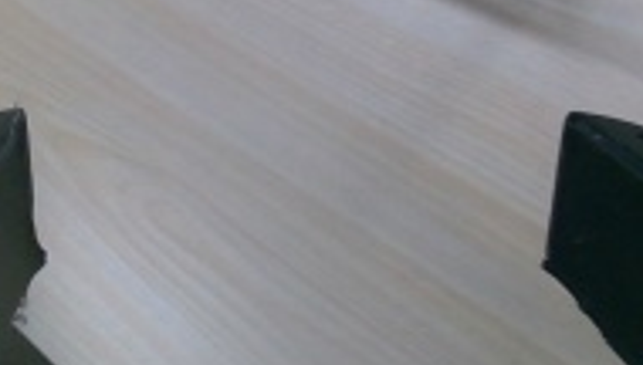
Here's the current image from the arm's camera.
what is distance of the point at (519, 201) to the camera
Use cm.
21.0
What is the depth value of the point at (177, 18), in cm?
24.9
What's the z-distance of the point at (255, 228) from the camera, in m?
0.240
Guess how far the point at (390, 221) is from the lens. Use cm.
22.3
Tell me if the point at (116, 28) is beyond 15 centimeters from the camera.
yes
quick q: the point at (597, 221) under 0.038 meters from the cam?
no
